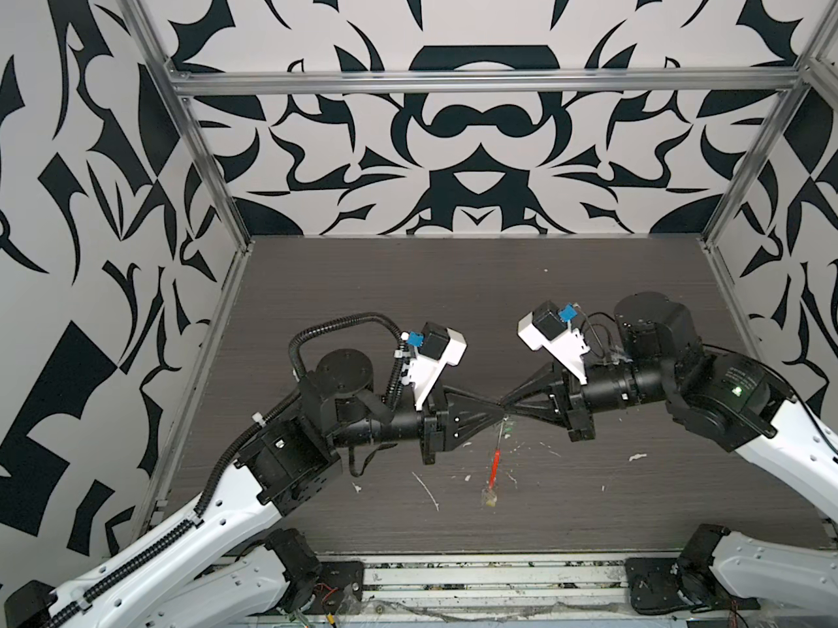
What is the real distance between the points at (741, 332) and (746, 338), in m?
0.025
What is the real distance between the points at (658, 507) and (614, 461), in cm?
9.7
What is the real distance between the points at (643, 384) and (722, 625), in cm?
48.2
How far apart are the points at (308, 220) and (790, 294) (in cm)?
108.7
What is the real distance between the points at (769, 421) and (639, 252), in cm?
83.7
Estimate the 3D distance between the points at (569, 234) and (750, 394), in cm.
84.2
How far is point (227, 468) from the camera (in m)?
0.490
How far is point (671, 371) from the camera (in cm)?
48.2
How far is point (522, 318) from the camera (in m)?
0.556
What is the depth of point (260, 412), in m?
0.540
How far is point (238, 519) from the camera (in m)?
0.465
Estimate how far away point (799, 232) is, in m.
0.969
